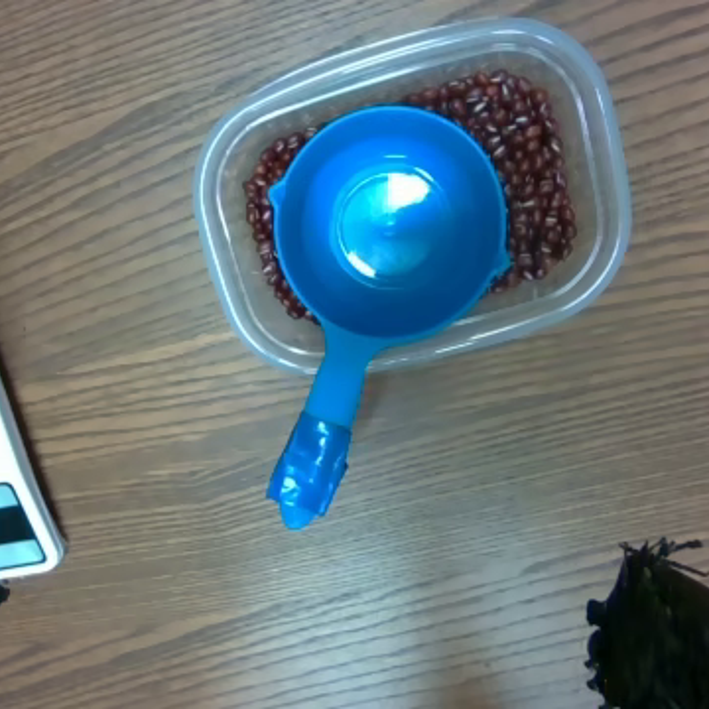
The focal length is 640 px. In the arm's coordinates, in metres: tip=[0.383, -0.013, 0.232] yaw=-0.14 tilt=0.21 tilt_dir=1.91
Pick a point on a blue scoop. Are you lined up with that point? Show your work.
Blue scoop: pixel (390, 205)
Going straight down, the gripper lands at: (346, 345)
Error right in the image: about 0.016 m
Error up in the image: about 0.053 m
Image right, in the arm's axes = (cos(yaw), sin(yaw)) = (cos(-0.14), sin(-0.14)) = (0.990, -0.140)
Image up, in the arm's axes = (-sin(yaw), cos(yaw)) = (0.140, 0.990)
Move = error right * image right + error up * image up = 0.016 * (0.990, -0.140) + 0.053 * (0.140, 0.990) = (0.023, 0.050) m
Goal = tip + move = (0.383, -0.013) + (0.023, 0.050) = (0.406, 0.037) m
Length of the move = sqrt(0.023^2 + 0.050^2) = 0.055 m
Lined up (within 0.02 m)? 0.055 >= 0.02, so no
